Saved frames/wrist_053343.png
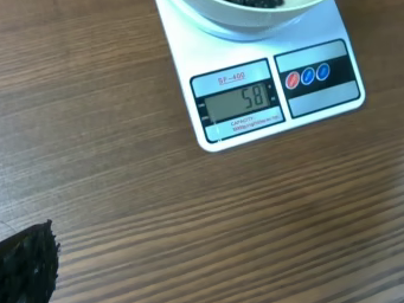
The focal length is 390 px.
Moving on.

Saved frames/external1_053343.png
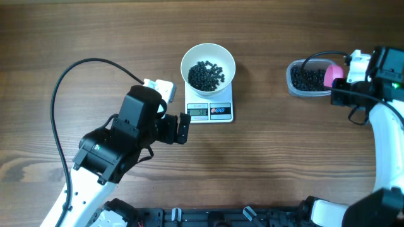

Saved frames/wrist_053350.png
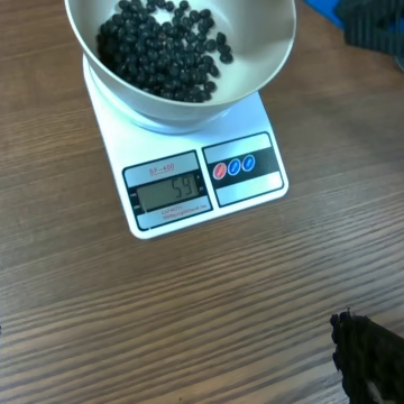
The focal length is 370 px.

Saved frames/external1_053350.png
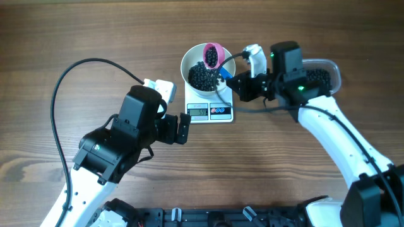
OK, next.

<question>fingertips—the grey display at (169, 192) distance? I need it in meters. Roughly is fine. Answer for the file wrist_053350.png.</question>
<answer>0.22</answer>
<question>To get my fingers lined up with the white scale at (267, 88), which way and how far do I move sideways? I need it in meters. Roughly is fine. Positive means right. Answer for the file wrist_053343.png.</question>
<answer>+0.02</answer>
